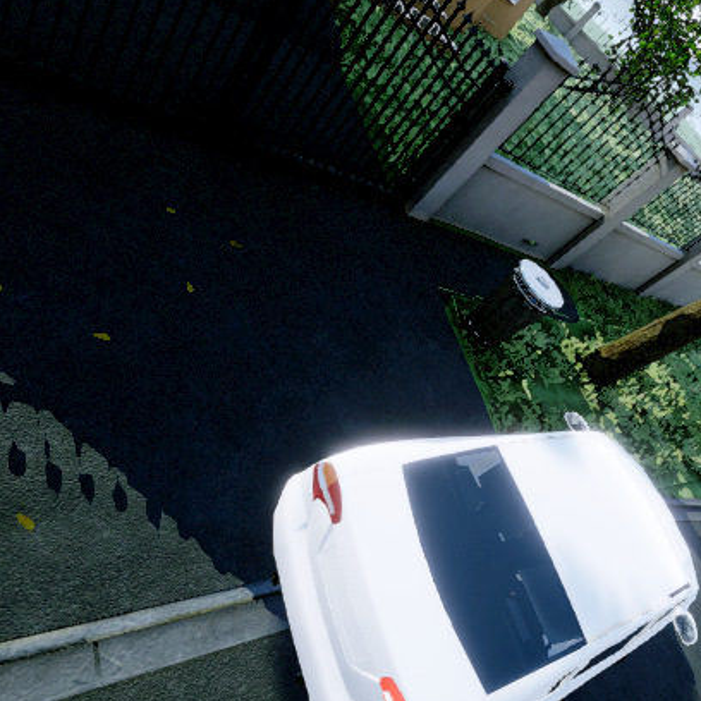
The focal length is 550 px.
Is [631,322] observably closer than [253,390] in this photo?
No

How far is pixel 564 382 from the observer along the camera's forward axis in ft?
24.4

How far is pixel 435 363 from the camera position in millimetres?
5776

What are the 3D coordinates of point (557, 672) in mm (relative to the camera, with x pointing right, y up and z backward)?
(1059, -1648, -2750)

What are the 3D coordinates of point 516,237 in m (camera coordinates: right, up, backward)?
(2.65, 1.78, -8.79)

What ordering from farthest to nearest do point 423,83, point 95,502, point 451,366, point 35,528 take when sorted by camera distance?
point 423,83 > point 451,366 > point 95,502 > point 35,528

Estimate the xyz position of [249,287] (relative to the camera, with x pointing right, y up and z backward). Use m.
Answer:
(-0.85, 0.53, -4.70)

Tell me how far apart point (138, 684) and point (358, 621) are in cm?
117

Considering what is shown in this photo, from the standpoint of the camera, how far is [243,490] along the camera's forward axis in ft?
12.0

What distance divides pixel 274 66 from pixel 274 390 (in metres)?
4.88

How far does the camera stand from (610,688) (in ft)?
15.5

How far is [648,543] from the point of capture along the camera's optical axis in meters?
3.57

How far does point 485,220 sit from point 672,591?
5813 millimetres

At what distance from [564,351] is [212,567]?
6138 millimetres

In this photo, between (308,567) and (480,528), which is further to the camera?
(480,528)

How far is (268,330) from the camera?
457cm

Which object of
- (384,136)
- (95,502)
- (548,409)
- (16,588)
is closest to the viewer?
(16,588)

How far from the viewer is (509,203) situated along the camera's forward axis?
26.1 feet

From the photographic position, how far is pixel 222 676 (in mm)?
3002

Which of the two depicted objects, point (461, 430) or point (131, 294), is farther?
point (461, 430)

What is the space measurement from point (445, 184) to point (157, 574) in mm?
5648

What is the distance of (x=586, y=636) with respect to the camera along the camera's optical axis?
9.45ft

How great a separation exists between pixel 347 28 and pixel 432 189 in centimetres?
414
